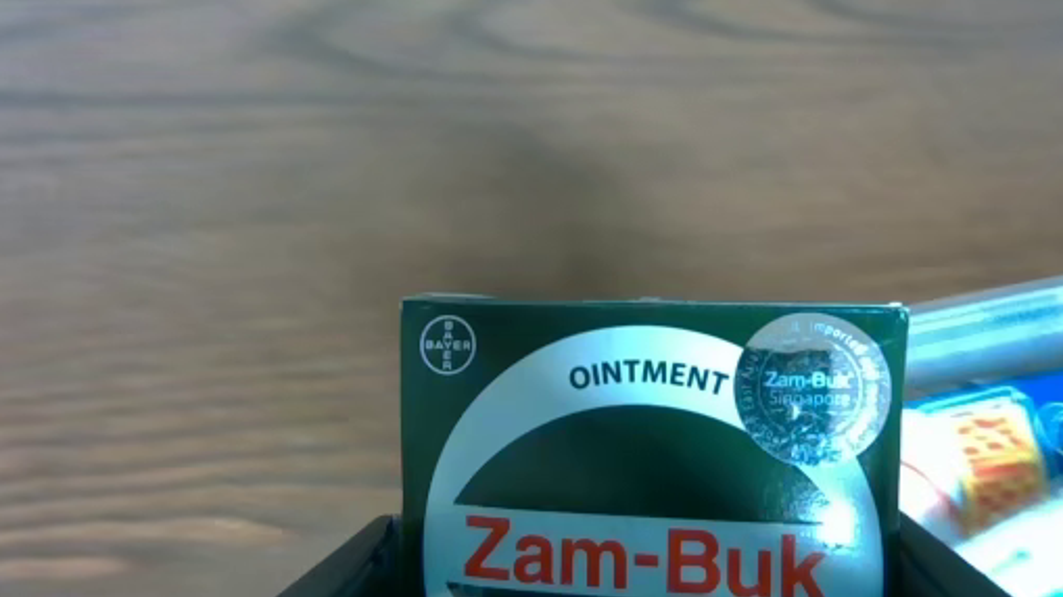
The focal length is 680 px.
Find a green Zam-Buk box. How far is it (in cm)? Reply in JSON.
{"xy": [650, 441], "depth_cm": 8.0}
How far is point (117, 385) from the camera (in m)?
0.281
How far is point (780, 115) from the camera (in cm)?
35.6
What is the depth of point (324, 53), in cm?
35.1
